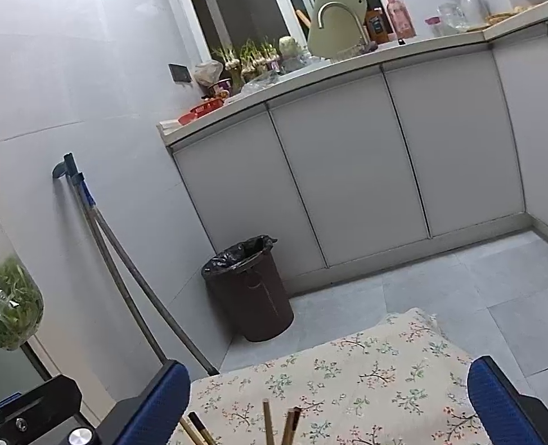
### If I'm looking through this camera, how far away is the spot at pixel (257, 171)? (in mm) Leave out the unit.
1240

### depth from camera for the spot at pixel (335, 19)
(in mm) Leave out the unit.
1316

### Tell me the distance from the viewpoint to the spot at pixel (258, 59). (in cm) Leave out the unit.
166.2

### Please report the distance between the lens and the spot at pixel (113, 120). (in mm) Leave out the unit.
997

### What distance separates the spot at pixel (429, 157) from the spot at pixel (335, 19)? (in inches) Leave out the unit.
29.8

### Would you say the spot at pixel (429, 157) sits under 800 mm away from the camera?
no

